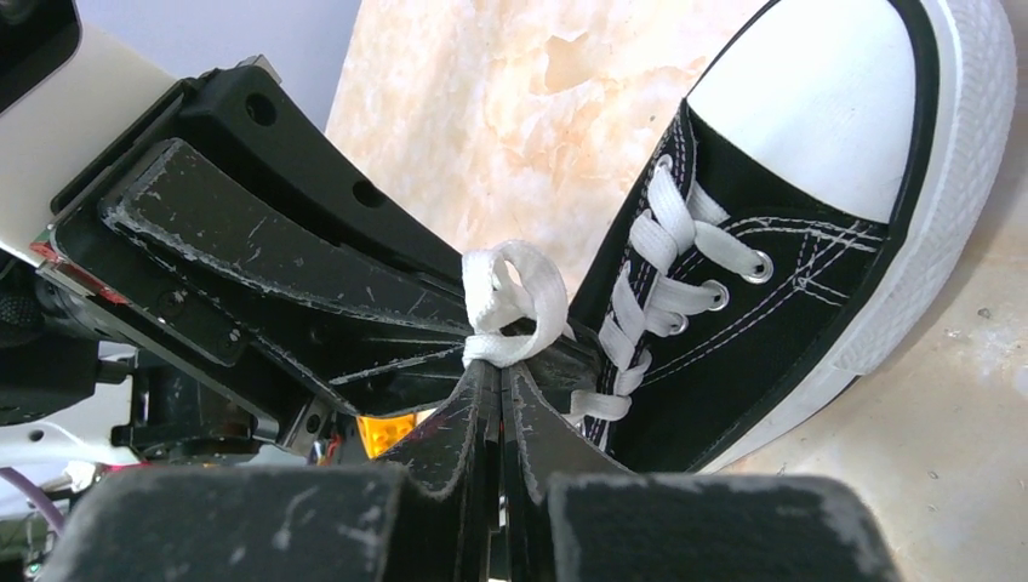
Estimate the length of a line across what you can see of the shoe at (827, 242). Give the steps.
Real size ≈ 8.2 cm
Edges: (658, 145), (929, 301)
Size in pixels = √((929 - 658)² + (301 - 145)²) = 313 px
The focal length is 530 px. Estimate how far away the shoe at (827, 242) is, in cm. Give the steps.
Depth = focal length · real size / size in pixels = 530 · 8.2 / 313 = 13.9 cm
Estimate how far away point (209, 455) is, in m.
0.364
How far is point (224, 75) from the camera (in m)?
0.133
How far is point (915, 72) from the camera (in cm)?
11.2
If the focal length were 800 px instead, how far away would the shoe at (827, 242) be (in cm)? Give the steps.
Depth = focal length · real size / size in pixels = 800 · 8.2 / 313 = 21.0 cm
